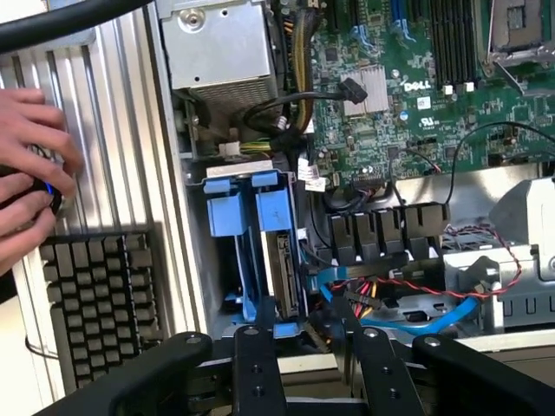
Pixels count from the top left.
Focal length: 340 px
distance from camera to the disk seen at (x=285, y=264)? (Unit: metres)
about 0.237 m
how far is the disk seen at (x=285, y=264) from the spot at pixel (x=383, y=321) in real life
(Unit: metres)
about 0.086 m
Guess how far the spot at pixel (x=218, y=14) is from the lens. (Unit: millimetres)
about 206 mm
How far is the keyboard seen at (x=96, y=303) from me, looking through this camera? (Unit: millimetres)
about 374 mm
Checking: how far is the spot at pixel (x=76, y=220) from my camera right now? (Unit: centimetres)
about 39.8 cm
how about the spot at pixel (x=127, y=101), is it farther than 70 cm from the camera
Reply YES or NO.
NO
